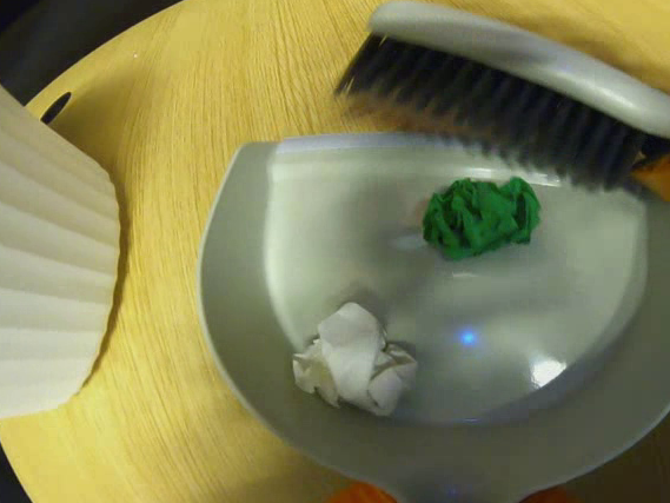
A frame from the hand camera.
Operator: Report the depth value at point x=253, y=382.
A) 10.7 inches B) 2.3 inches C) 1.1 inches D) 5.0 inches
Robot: D
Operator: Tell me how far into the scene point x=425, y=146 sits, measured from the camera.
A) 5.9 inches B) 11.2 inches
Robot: A
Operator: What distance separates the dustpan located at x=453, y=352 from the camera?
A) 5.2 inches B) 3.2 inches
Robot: A
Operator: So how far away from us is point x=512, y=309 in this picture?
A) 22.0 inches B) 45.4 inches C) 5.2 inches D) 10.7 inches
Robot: C
